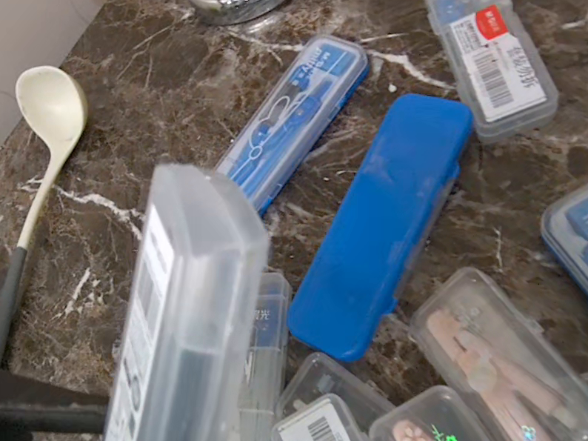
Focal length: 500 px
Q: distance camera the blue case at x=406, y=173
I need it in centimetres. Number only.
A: 29.2
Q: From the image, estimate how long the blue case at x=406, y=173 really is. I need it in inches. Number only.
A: 6.2
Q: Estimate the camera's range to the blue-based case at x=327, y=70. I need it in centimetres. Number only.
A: 35.0
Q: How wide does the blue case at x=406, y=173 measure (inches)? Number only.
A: 2.0
